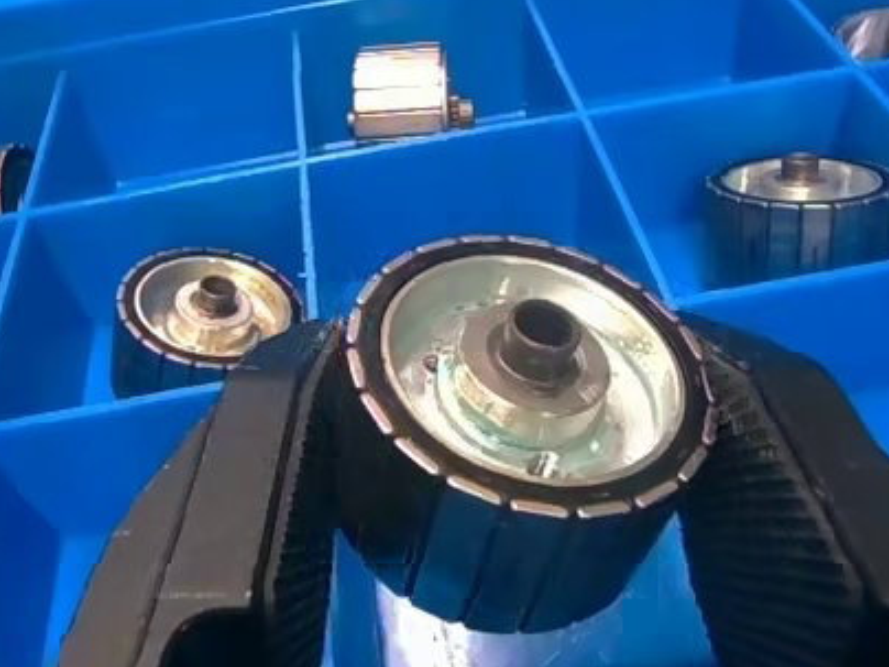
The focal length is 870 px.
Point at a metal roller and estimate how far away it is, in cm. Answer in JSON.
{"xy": [527, 421], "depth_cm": 7.8}
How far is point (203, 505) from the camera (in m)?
0.067
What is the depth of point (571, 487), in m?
0.075
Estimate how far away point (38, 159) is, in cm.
17.5
